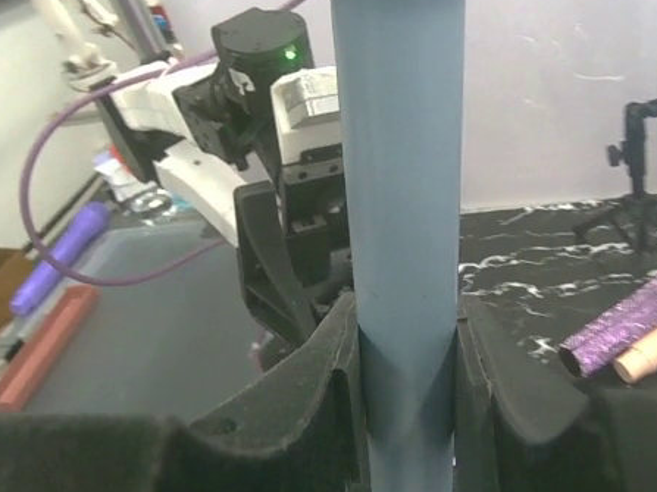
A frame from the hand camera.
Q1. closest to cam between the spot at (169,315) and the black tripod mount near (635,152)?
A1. the black tripod mount near (635,152)

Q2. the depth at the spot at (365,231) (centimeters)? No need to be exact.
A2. 10 cm

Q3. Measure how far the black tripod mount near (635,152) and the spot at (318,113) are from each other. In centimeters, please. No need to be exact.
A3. 38 cm

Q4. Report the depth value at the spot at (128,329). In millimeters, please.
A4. 899 mm

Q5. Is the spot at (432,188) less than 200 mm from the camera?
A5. yes

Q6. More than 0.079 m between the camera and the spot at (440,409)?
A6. yes

